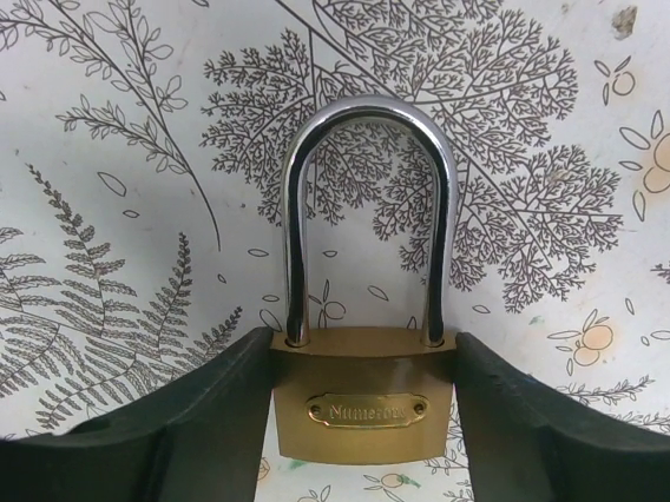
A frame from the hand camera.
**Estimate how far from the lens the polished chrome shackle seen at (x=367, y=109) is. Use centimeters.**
~11.6 centimeters

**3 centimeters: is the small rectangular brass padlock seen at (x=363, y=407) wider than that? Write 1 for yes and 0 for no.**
1

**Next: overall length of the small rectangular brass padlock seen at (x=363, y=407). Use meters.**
~0.110 meters

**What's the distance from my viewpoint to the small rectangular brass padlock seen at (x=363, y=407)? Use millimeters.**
~140 millimeters

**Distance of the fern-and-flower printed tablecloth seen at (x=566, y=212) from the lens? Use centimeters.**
~13.1 centimeters

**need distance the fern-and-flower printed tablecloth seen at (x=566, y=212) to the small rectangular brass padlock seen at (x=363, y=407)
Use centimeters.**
~8.2 centimeters

